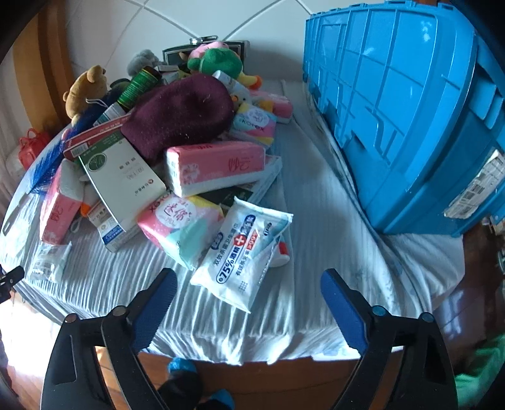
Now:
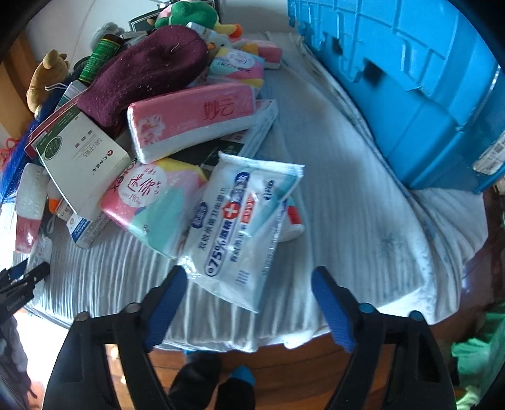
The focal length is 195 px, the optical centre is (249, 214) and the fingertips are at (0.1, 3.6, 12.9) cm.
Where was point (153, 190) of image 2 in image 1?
[185, 217]
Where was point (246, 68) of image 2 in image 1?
[262, 127]
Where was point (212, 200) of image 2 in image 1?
[227, 231]
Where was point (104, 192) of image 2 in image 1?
[142, 210]
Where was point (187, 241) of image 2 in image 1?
[206, 257]
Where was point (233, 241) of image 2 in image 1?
[239, 261]
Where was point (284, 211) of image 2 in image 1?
[276, 244]
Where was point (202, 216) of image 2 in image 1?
[218, 242]
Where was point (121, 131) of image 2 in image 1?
[157, 162]
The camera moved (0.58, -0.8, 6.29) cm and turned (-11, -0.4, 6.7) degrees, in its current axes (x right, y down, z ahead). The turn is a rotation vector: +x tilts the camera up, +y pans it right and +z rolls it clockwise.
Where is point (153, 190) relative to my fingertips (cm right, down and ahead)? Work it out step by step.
Match in image 1: (185, 217)
Lens distortion: too large to triangulate
Estimated depth ≈ 13.6 cm
Right of the camera ≈ -7.4 cm
Down from the camera ≈ -1.8 cm
Offset = (right, down, depth) - fingertips = (-7.4, -1.8, 13.6) - (0.1, 3.6, 12.9) = (-7.5, -5.4, 0.7) cm
Would closing now pinch that exact spot? no
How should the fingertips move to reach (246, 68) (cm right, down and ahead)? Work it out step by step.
Match in image 1: (262, 127)
Lens distortion: too large to triangulate
Estimated depth ≈ 20.7 cm
Right of the camera ≈ -0.4 cm
Down from the camera ≈ -19.4 cm
Offset = (right, down, depth) - fingertips = (-0.4, -19.4, 20.7) - (0.1, 3.6, 12.9) = (-0.5, -23.0, 7.8) cm
Would closing now pinch that exact spot? no
